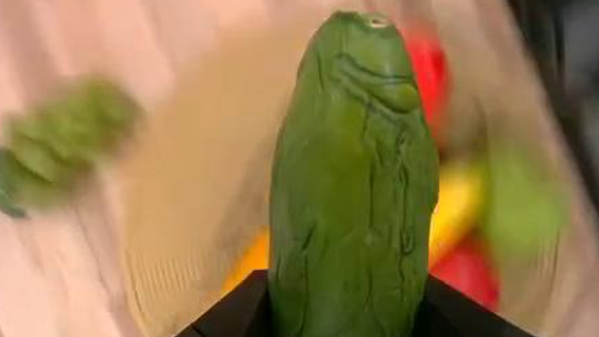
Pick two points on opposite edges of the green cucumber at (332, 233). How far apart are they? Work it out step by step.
Real size ≈ 3.0 cm
Edges: (271, 229), (427, 241)
Size in pixels = sqrt((427 - 271)^2 + (241 - 229)^2) = 156 px
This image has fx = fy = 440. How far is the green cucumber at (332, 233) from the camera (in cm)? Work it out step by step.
Depth = focal length * real size / size in pixels = 440 * 3.0 / 156 = 8.5 cm
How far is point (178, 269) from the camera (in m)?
0.371
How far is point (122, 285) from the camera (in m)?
0.373
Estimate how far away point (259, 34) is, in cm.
37.5
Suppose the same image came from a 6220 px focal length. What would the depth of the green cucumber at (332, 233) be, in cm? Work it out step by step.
Depth = focal length * real size / size in pixels = 6220 * 3.0 / 156 = 119.6 cm
